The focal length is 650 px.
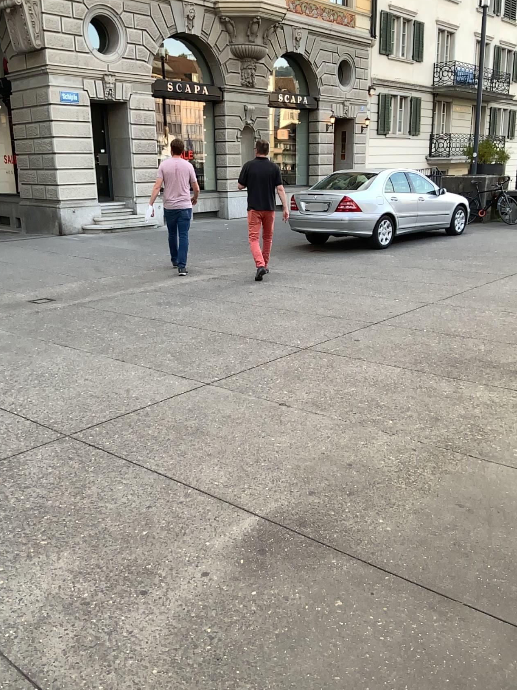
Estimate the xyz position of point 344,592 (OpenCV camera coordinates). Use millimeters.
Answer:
(302, 864, 2285)

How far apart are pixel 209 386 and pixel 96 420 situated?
86 cm

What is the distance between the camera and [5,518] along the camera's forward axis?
2.82m

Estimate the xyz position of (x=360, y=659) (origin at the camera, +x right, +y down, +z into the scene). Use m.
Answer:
(0.31, 0.95, 1.98)

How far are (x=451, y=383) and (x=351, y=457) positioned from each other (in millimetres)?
1369

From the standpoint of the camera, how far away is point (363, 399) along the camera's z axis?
4.17m

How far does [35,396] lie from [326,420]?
6.41 feet

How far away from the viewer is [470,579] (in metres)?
2.32

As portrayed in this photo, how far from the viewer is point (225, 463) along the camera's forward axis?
331 cm

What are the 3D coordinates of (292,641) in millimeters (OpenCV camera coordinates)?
(108, 933, 2063)

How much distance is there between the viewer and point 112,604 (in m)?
2.26

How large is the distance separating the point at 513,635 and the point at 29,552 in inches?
70.0

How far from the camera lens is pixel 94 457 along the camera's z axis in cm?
341

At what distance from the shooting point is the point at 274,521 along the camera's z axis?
2755 mm

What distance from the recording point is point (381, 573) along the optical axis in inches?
93.7

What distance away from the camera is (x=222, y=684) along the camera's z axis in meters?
1.90

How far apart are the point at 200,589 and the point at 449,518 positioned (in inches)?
42.7
